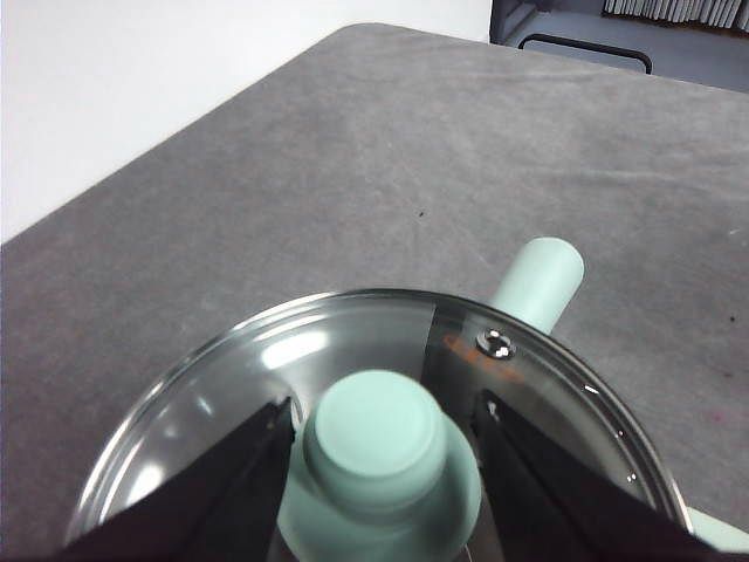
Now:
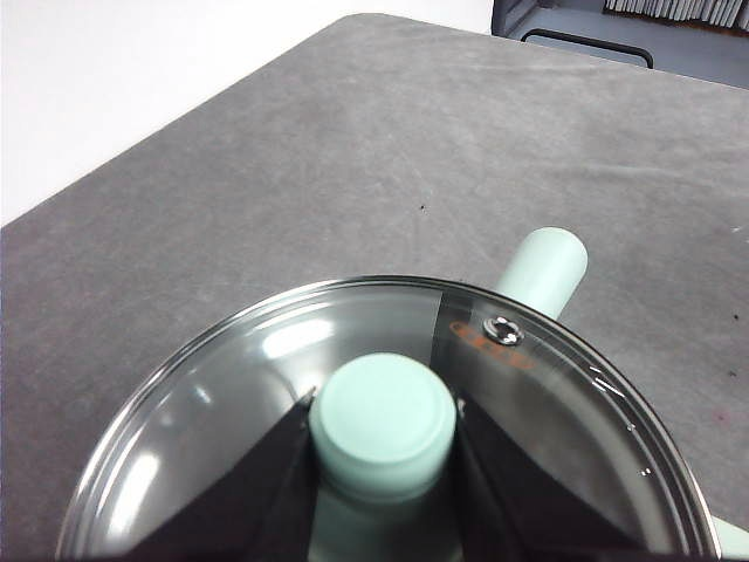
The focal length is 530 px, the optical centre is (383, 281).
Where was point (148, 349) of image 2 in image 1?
[153, 358]
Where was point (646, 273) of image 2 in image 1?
[643, 277]
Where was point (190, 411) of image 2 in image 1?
[192, 421]
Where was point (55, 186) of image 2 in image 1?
[61, 199]
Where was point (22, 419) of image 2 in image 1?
[31, 428]
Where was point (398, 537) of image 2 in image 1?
moved
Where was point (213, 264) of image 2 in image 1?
[216, 273]
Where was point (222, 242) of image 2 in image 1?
[225, 252]
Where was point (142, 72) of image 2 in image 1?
[145, 85]
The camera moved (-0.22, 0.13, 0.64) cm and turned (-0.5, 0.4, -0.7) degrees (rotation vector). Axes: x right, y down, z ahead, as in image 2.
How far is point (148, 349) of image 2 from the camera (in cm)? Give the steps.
Same point in image 1: (153, 358)
Lens distortion: small
Without the rotation = (153, 358) rotated by (0.5, -0.4, 0.7) degrees = (148, 351)
Disparity in y = 351 - 349 = 2 px, too small to triangulate
Depth ≈ 34.6 cm
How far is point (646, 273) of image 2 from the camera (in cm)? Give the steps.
Same point in image 1: (643, 277)
Lens distortion: small
Without the rotation = (643, 277) rotated by (0.5, -0.4, 0.7) degrees = (639, 276)
Disparity in x = 639 - 646 = -7 px, too small to triangulate
Depth ≈ 40.0 cm
